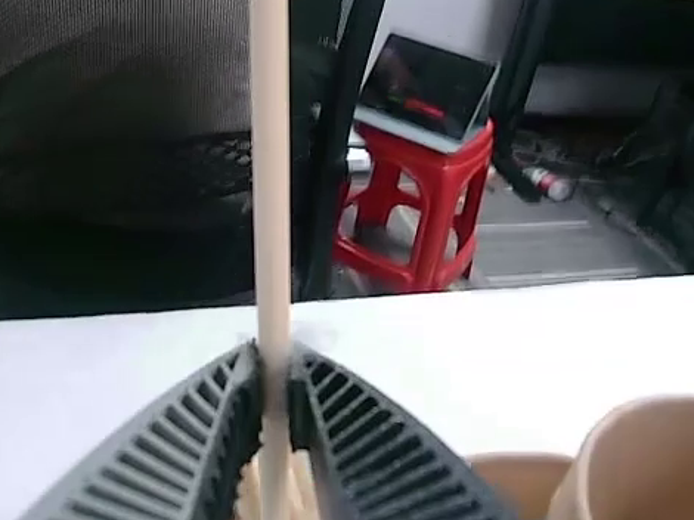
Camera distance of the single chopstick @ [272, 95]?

11cm

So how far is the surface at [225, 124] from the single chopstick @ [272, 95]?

63cm

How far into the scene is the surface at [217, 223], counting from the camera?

77cm

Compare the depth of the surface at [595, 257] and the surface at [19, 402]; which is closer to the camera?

The surface at [19, 402]

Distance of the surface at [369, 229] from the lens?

156cm

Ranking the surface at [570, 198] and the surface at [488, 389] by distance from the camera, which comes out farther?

The surface at [570, 198]

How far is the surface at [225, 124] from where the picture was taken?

71cm

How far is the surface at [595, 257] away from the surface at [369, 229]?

55cm

